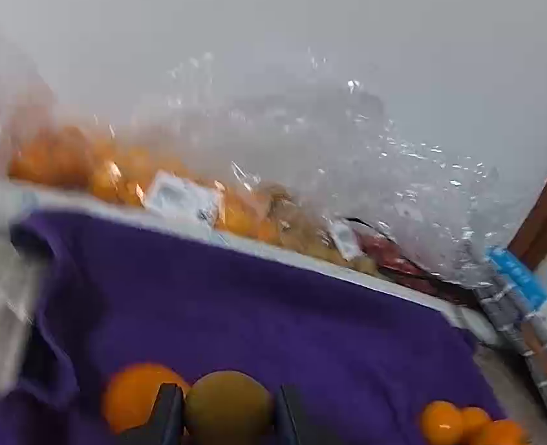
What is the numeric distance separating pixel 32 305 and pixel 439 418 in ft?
0.874

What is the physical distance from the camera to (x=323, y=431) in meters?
0.087

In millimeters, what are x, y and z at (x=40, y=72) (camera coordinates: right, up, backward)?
(-213, 154, -314)

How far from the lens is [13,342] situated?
165mm

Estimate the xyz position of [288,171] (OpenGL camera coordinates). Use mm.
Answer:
(15, 52, -402)

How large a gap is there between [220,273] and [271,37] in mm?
257

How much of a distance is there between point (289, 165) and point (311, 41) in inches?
5.50

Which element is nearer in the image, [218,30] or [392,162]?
[218,30]

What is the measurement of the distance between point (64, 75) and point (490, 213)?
1.969 feet

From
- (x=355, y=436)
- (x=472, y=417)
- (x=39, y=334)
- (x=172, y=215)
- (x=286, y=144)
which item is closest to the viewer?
(x=39, y=334)

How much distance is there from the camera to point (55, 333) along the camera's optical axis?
5.53 inches

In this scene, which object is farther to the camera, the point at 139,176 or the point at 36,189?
the point at 139,176

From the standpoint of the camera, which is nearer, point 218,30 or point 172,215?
point 172,215

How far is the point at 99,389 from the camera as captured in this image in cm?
16.4

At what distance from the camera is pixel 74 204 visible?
22.8 cm

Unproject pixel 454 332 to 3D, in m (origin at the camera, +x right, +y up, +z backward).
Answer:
(0.170, -0.094, -0.331)

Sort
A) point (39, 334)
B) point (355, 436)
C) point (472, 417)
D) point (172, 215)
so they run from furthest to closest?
point (172, 215), point (472, 417), point (355, 436), point (39, 334)

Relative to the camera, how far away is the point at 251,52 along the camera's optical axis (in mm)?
378

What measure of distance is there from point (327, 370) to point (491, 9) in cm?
50.8

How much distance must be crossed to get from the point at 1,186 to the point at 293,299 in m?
0.218

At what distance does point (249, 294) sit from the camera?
26.9 cm

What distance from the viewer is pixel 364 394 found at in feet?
0.814

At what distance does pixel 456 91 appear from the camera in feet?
1.569
